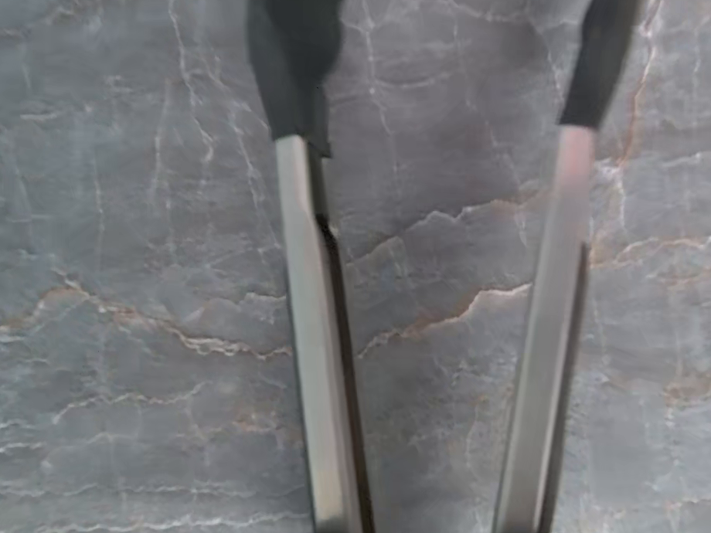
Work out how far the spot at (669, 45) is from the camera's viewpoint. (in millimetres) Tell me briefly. About 125 millimetres.
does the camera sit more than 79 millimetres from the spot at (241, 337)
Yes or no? Yes.
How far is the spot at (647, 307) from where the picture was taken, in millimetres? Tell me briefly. 122 millimetres, roughly.
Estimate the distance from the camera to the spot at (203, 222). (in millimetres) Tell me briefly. 133 millimetres.
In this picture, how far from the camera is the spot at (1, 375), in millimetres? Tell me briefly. It's roughly 135 millimetres from the lens.
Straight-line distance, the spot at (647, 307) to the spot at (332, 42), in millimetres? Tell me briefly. Best guess: 101 millimetres.
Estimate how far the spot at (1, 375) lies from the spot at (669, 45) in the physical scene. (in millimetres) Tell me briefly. 181 millimetres or so.
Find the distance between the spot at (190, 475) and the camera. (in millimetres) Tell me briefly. It's 130 millimetres away.
